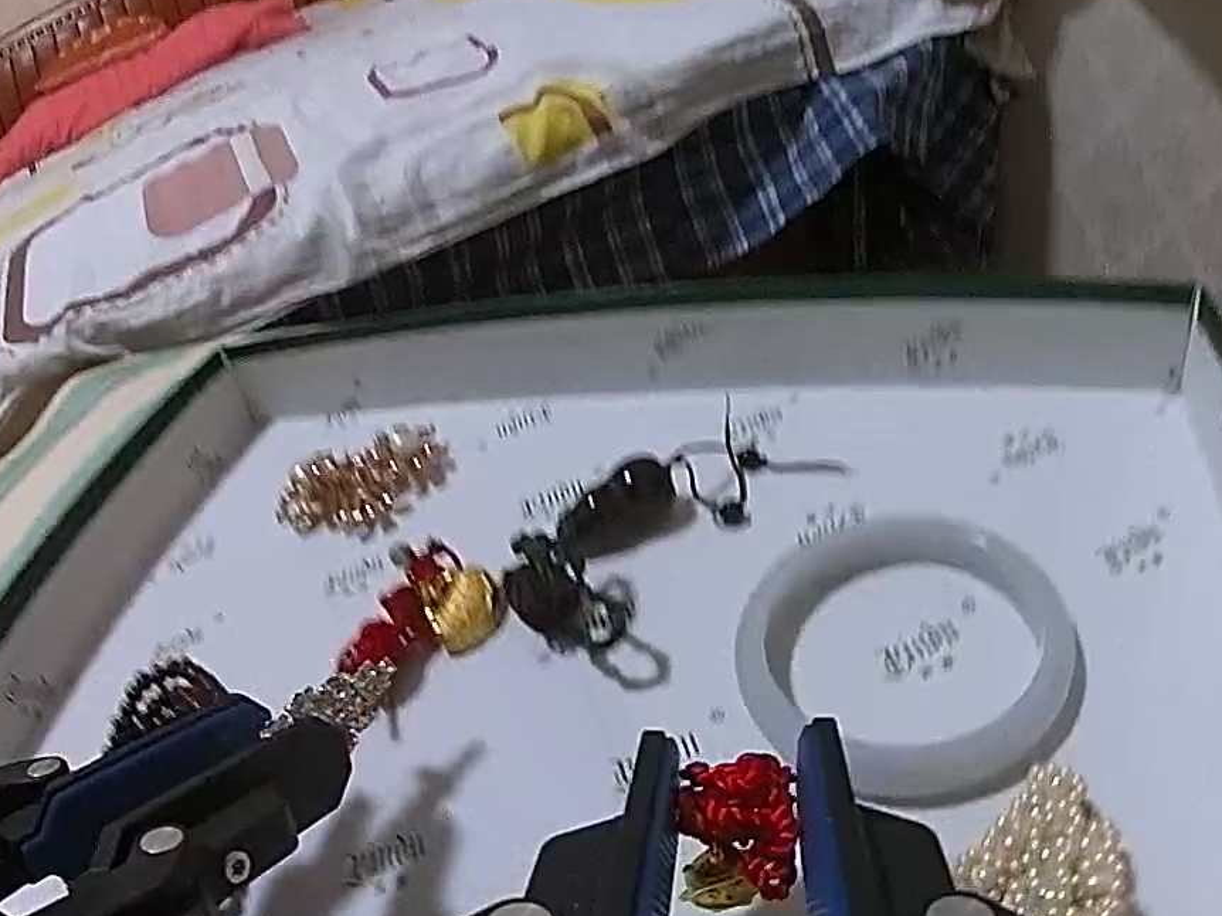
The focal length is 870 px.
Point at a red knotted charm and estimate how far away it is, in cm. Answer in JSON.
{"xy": [747, 814], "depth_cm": 11.3}
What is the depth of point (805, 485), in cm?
21.8
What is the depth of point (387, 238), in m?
0.54
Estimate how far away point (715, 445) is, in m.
0.23
